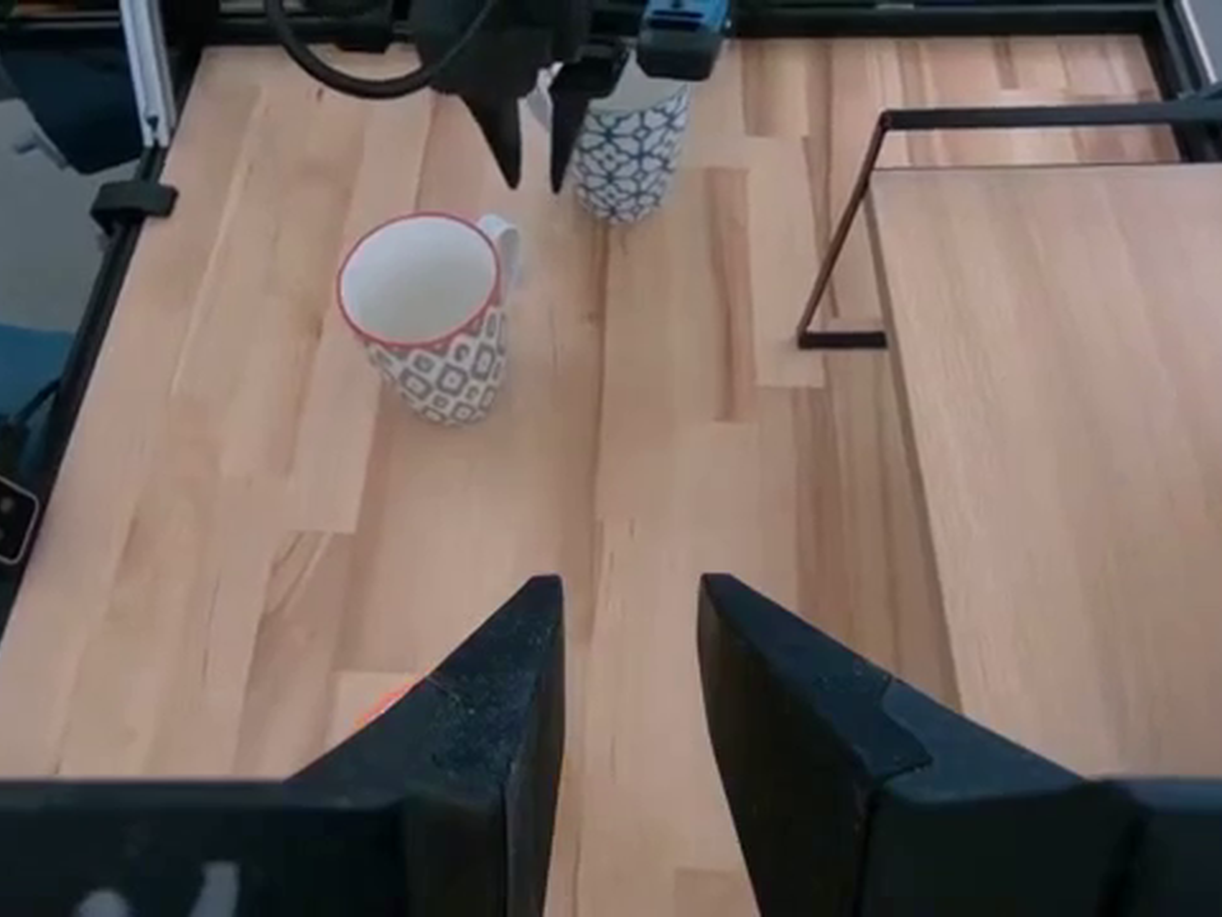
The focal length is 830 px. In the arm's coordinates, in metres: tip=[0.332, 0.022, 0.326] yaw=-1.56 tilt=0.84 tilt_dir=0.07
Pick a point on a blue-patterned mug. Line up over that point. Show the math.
Blue-patterned mug: at (630, 156)
Spot straight below the gripper: (625, 814)
Gap right in the image ≈ 0.014 m
Gap up in the image ≈ 0.361 m
Image right, in the arm's axes = (cos(yaw), sin(yaw)) = (cos(-1.56), sin(-1.56)) = (0.011, -1.000)
Image up, in the arm's axes = (-sin(yaw), cos(yaw)) = (1.000, 0.011)
Move = gap right * image right + gap up * image up = 0.014 * (0.011, -1.000) + 0.361 * (1.000, 0.011) = (0.361, -0.010) m
Target = tip + move = (0.332, 0.022) + (0.361, -0.010) = (0.693, 0.012) m
Distance to move = sqrt(0.361^2 + (-0.010)^2) = 0.361 m
Lined up before the move (within 0.02 m)? 0.361 >= 0.02, so no
